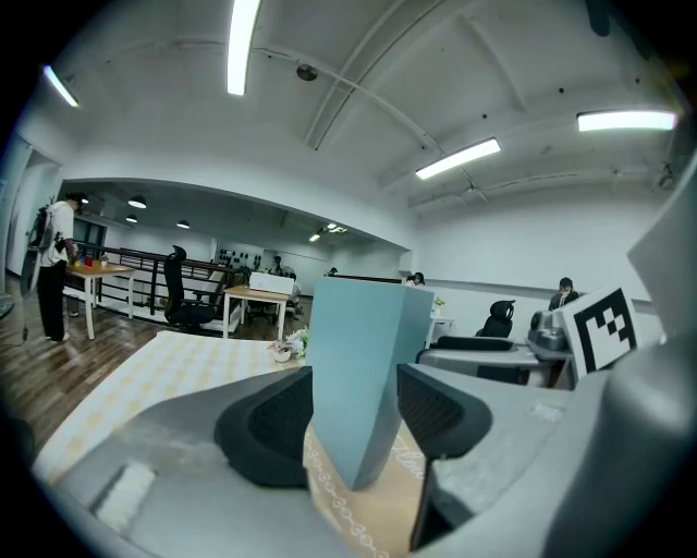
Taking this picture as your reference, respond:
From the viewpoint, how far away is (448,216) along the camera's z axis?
3.047 metres

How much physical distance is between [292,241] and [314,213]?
126.98 inches

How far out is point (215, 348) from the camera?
471 millimetres

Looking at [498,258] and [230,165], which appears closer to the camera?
[230,165]

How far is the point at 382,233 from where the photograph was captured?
10.678 ft

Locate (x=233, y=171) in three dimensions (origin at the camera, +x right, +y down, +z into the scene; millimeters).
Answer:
(-1817, -1708, 1874)

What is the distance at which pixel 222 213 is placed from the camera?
4.321 m

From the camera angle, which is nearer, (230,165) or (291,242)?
(230,165)

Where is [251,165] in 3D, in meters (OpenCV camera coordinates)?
(-1.593, -1.853, 1.979)

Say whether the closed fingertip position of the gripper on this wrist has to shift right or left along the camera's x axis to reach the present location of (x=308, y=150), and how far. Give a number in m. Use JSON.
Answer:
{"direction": "left", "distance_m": 0.798}

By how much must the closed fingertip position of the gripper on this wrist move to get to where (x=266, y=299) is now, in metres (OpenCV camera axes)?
(-1.069, 0.126, 1.745)

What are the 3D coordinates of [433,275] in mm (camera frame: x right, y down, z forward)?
(1677, -193, 3248)

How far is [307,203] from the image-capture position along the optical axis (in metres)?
2.497

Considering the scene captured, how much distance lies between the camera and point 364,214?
3.025 meters

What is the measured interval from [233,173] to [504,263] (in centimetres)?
445.7

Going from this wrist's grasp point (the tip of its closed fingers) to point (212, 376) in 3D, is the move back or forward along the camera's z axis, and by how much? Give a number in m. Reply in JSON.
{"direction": "forward", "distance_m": 0.221}

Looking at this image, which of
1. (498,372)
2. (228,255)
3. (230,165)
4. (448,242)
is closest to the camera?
(498,372)

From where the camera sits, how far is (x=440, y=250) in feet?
10.398

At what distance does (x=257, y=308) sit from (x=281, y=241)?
9.553ft

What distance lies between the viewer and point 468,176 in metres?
1.930

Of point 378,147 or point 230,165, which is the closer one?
point 230,165

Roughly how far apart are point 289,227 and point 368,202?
3409 millimetres

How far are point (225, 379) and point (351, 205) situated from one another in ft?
10.135

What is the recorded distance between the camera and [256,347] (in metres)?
0.581

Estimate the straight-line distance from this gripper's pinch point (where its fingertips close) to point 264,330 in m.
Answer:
3.063

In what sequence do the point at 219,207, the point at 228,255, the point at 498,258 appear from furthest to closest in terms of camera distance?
the point at 228,255, the point at 219,207, the point at 498,258

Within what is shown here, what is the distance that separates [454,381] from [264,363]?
586mm
